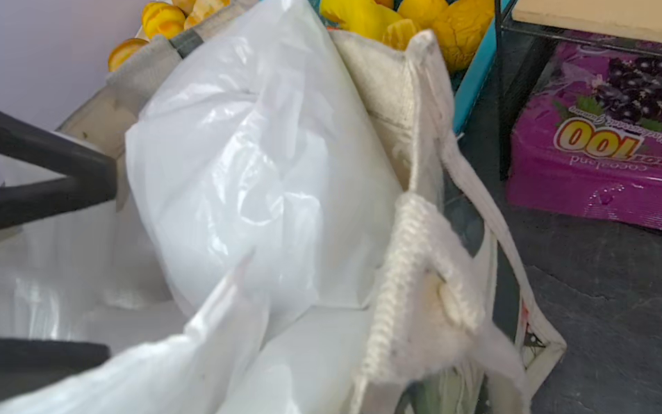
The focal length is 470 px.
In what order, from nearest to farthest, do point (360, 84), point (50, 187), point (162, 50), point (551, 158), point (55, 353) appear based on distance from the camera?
point (55, 353), point (360, 84), point (50, 187), point (162, 50), point (551, 158)

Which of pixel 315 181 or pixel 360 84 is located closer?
pixel 315 181

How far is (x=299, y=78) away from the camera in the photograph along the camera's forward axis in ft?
0.448

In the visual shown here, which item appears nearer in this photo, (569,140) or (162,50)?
(162,50)

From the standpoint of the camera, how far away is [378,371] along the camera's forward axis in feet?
0.292

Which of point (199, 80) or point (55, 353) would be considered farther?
point (199, 80)

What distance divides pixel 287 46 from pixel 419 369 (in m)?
0.095

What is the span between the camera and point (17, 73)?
0.625 meters

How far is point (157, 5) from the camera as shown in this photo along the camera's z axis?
0.680m

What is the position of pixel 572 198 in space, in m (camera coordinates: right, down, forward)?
(0.166, -0.006, 0.315)

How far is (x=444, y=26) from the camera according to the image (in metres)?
0.446

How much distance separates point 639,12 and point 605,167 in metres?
0.094

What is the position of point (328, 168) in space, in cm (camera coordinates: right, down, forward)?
(0.0, -1.0, 12.5)

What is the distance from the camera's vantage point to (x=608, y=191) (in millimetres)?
301

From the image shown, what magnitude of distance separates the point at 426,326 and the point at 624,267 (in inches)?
12.14

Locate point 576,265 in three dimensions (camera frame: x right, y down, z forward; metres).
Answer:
(0.186, 0.041, 0.350)

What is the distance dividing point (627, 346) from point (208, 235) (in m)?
0.307

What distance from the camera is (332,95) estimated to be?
0.135 metres

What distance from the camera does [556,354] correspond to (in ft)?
1.057

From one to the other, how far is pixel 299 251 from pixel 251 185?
0.023m

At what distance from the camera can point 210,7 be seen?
0.630 meters

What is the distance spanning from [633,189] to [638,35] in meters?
0.096

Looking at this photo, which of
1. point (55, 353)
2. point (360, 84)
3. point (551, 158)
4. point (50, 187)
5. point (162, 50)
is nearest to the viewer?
point (55, 353)
